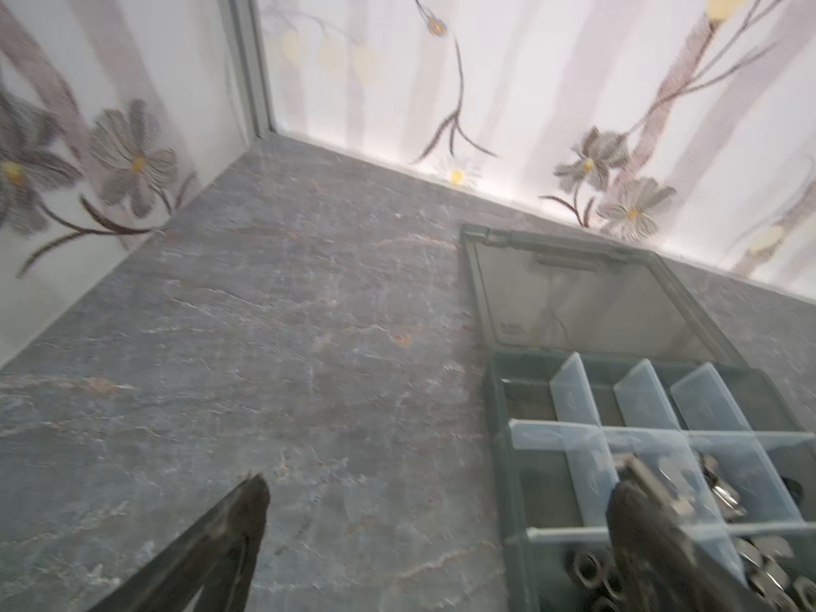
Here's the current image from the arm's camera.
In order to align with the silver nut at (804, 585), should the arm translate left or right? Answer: Pretty sure it's right.
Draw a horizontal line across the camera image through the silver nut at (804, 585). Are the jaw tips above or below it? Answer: In the camera image, the jaw tips are above the silver nut at (804, 585).
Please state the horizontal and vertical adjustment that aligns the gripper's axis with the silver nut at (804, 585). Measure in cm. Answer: Shift 29.8 cm to the right and 22.6 cm down.
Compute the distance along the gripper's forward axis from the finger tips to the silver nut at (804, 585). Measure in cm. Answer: Close to 8.5 cm.
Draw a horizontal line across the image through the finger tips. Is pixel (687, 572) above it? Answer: No.
